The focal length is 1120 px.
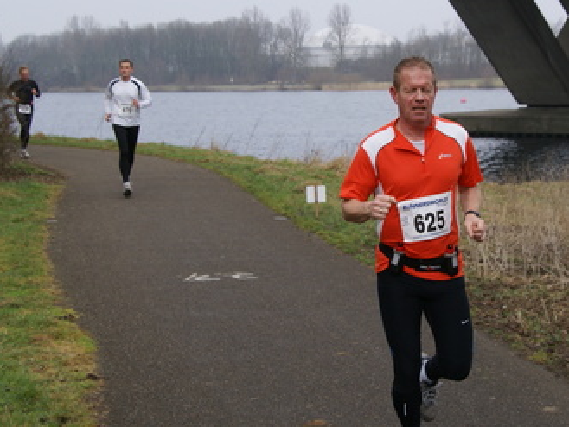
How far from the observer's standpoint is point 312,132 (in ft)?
162

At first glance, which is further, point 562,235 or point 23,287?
point 562,235

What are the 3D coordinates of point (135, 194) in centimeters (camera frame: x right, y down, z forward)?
(-223, -29, 1711)

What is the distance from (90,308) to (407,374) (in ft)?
14.2

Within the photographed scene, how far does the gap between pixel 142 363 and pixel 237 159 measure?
54.8 feet

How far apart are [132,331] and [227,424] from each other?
92.6 inches

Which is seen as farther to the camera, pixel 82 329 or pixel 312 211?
pixel 312 211

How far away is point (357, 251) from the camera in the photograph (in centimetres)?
1161

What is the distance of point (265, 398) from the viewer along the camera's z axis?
255 inches

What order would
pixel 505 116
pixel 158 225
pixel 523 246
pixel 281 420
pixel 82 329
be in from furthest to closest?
pixel 505 116, pixel 158 225, pixel 523 246, pixel 82 329, pixel 281 420

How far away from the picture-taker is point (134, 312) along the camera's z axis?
348 inches

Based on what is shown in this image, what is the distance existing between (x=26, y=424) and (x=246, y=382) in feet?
4.92

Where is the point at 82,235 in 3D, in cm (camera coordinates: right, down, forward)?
(-227, 25, 1286)

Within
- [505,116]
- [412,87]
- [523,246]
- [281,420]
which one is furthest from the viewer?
[505,116]

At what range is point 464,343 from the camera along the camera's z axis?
5.08 metres

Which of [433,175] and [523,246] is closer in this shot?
[433,175]

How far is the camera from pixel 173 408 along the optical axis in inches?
247

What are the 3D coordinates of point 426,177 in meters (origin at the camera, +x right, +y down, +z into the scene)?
(0.64, -0.16, 5.03)

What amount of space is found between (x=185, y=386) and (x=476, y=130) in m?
43.1

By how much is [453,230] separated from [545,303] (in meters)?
3.95

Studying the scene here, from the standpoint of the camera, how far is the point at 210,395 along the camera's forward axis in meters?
6.56

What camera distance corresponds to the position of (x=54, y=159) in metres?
24.6

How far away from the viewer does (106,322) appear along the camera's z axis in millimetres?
8455
